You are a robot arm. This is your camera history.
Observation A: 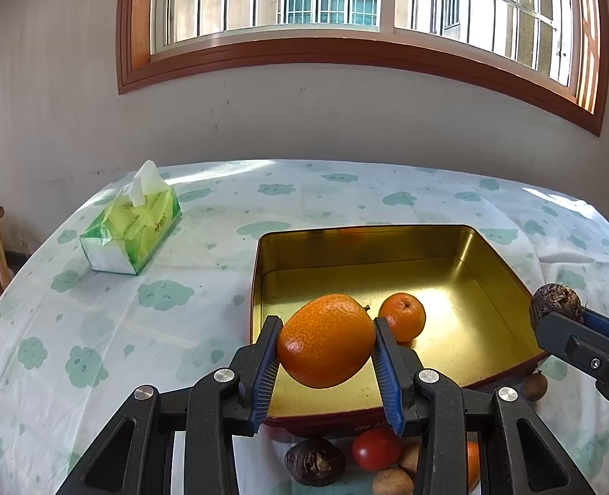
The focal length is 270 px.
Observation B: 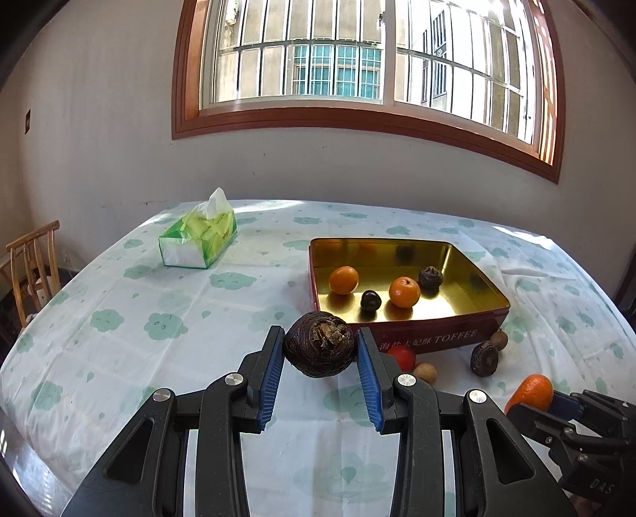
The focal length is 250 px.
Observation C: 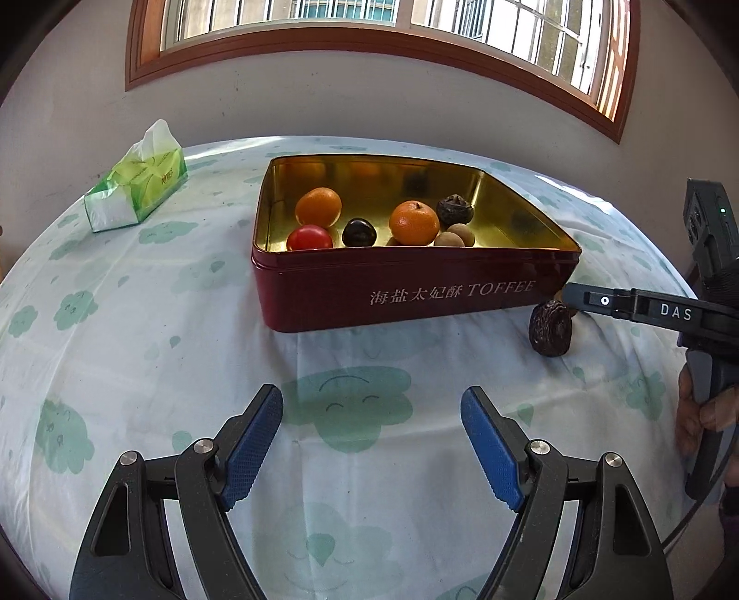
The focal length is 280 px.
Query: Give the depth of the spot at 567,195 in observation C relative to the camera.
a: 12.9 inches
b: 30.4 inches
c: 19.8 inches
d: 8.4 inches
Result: c
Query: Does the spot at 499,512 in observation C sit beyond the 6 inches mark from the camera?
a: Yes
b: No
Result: b
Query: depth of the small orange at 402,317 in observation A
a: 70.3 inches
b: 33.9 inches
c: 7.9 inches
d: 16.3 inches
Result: c
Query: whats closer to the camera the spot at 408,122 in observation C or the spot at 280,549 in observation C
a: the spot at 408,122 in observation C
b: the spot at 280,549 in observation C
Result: b
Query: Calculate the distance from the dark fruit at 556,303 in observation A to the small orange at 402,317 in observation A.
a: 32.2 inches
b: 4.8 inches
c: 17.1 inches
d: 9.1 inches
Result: b
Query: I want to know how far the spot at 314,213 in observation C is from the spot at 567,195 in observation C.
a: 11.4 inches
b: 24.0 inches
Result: b
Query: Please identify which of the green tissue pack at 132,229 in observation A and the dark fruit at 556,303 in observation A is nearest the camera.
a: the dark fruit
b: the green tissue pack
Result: a
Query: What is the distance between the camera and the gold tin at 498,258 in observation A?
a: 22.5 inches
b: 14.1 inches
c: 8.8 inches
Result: c
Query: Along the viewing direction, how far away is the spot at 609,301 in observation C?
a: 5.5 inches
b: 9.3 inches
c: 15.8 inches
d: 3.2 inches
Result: a
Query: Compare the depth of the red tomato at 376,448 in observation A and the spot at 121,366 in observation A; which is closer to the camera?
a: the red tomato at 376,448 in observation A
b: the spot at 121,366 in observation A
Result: a
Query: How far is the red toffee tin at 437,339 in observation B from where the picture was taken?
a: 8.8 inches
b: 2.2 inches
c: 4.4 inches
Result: a
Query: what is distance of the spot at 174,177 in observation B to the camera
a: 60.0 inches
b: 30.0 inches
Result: b
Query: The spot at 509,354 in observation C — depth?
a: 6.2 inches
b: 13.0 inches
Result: a
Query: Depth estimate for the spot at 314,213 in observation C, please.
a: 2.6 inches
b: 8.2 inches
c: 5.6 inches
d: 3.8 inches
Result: b
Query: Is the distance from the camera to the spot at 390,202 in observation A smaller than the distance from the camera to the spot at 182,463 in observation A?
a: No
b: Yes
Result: a
